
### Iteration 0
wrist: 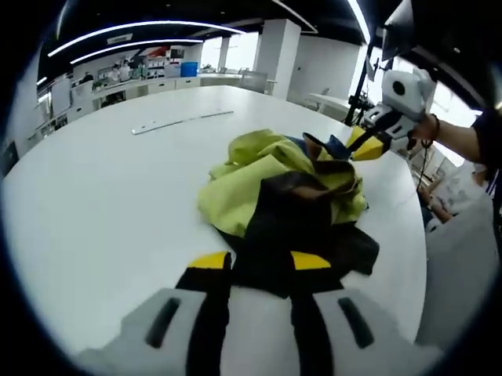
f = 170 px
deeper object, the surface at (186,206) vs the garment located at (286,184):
surface at (186,206)
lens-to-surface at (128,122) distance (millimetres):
347

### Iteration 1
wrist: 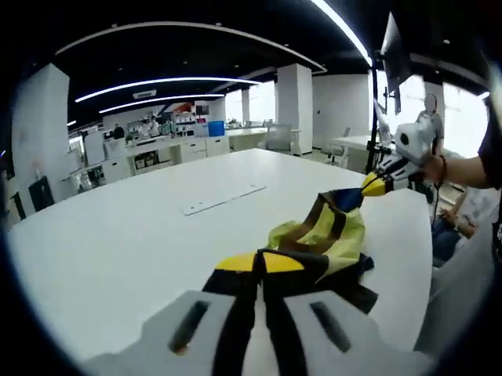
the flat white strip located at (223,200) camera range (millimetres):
510

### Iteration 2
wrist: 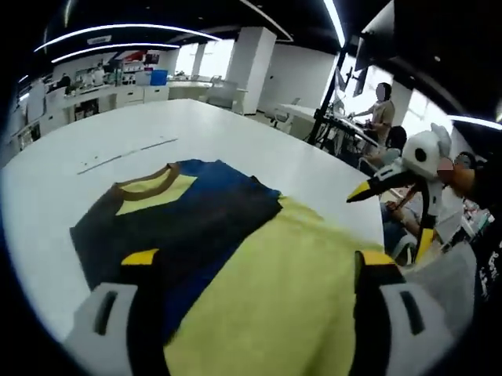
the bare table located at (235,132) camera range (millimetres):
542
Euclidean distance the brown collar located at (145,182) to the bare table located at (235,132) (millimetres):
369
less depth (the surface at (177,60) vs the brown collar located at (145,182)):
brown collar located at (145,182)
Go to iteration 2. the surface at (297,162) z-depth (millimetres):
469
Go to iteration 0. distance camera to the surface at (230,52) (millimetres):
4588
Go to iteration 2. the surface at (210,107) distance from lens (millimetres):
791
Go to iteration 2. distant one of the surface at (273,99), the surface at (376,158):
surface at (273,99)
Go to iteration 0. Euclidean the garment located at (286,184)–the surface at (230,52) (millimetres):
6630
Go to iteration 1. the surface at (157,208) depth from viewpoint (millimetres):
456
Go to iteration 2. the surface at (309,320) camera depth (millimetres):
132
